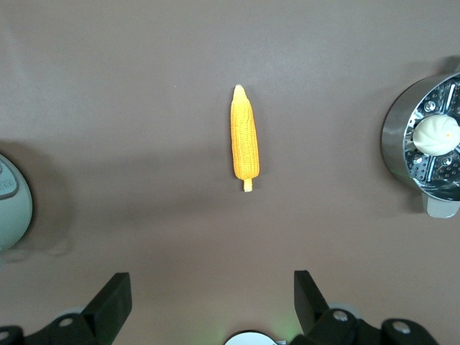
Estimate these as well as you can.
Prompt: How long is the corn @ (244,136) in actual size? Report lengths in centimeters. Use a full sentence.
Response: The physical length of the corn @ (244,136) comes to roughly 21.0 centimeters.

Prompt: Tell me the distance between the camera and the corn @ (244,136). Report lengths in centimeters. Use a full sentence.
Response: The distance from the camera to the corn @ (244,136) is 52.9 centimeters.

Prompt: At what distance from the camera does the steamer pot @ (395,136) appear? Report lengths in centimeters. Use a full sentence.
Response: The picture puts the steamer pot @ (395,136) at a depth of 51.7 centimeters.

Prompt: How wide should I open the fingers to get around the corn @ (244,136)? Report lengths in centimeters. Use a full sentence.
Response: Side to side, the width of the corn @ (244,136) is about 5.0 centimeters.

